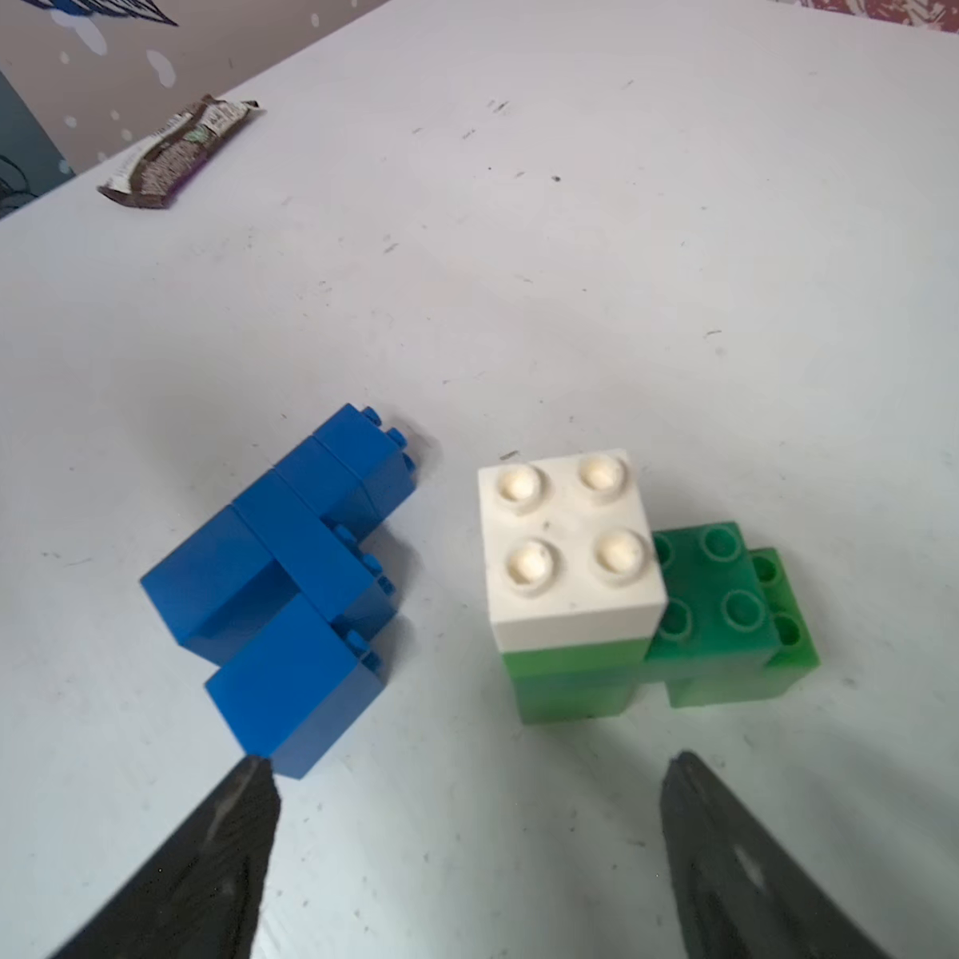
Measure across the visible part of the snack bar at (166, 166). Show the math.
Real span ≈ 11.9 cm
Edge pixels: (124, 205), (239, 101)
Span in the image = √((239 - 124)² + (205 - 101)²) = 155 px
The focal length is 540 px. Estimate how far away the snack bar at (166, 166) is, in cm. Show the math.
Depth = focal length · real span / span in the image = 540 · 11.9 / 155 = 41.5 cm
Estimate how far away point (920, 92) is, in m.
0.33
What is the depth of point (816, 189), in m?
0.29
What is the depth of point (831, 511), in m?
0.20
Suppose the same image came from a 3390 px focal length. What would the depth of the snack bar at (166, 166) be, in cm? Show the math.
Depth = focal length · real span / span in the image = 3390 · 11.9 / 155 = 260.3 cm
